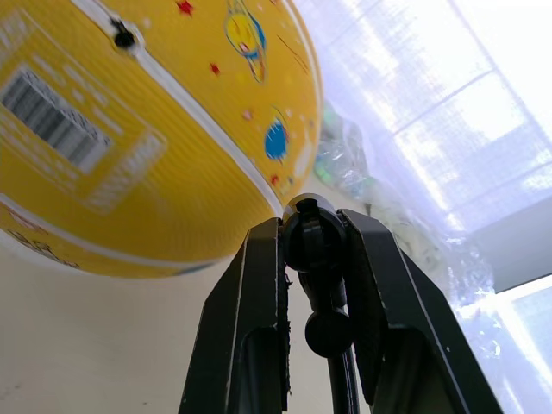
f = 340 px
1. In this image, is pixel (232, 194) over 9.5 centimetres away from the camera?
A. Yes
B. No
A. Yes
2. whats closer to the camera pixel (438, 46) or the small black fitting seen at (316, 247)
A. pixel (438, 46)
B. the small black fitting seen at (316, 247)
B. the small black fitting seen at (316, 247)
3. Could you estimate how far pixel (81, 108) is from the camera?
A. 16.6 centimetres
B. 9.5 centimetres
B. 9.5 centimetres
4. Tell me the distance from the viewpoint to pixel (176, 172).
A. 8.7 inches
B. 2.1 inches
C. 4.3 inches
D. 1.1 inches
C. 4.3 inches
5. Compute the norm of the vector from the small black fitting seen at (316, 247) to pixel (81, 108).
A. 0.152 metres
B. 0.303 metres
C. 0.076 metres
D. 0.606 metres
C. 0.076 metres
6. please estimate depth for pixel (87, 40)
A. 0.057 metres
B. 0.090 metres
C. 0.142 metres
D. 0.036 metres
B. 0.090 metres
